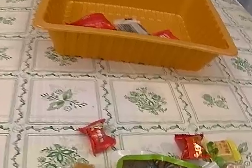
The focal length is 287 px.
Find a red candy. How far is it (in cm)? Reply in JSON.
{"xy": [97, 136], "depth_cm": 28.1}
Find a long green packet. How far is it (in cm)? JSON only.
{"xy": [162, 166], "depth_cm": 26.0}
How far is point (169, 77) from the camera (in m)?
0.386
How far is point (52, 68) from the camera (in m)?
0.363
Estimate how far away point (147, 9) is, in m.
0.495
